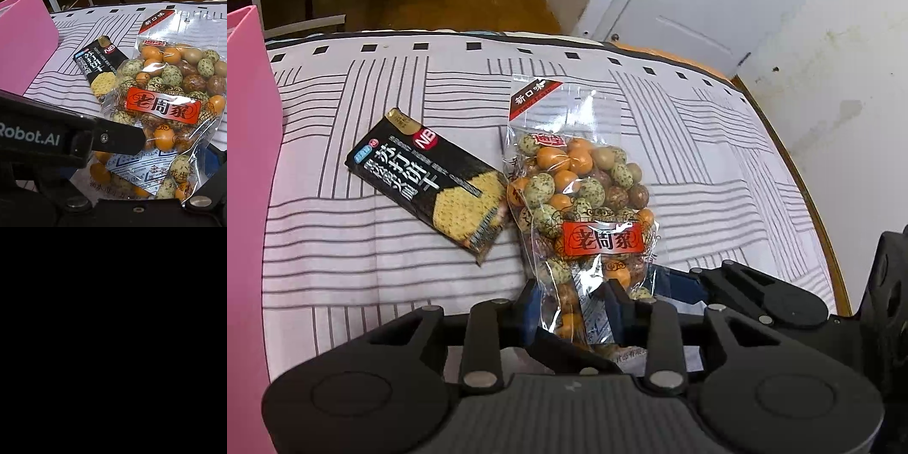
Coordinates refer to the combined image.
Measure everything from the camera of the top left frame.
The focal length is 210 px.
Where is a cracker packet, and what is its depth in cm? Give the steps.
Location: (102, 67)
Edge pixels: (87, 78), (122, 53)
Apparent size = √((122 − 87)² + (78 − 53)²) = 43 px
Real size ≈ 5.3 cm
Depth = focal length × real size ÷ apparent size = 210 × 5.3 ÷ 43 = 25.9 cm
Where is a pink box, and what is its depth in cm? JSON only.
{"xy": [1, 50], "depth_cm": 23.1}
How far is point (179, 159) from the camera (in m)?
0.124
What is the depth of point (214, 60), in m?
0.169
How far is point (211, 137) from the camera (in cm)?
13.4
